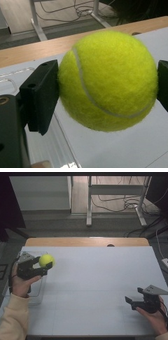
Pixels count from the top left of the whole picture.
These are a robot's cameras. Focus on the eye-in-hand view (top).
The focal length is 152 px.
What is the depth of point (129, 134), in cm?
24.7
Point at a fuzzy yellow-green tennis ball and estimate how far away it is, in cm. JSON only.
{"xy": [107, 81], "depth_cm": 8.8}
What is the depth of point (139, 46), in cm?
10.0
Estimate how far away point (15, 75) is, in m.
0.312
